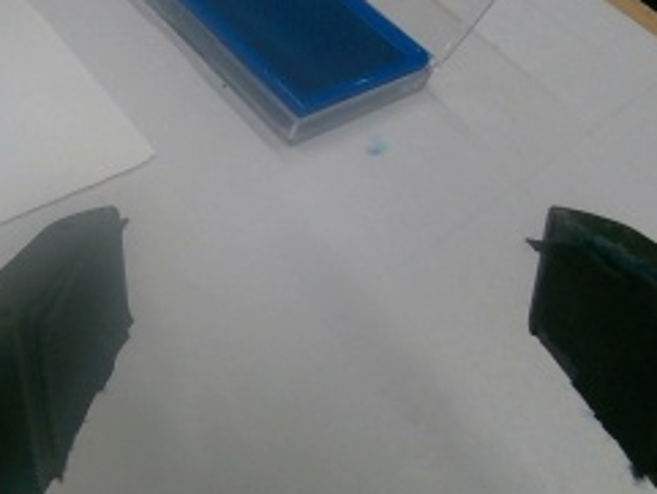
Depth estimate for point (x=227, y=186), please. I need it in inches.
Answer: I'd say 8.0 in.
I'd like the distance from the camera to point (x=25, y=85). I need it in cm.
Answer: Looks like 20.1 cm.
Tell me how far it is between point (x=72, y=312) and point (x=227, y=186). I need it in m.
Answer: That's roughly 0.133 m.
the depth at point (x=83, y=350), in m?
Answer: The depth is 0.078 m.
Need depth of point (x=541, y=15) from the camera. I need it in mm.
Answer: It's about 367 mm away.
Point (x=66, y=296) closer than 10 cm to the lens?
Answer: yes
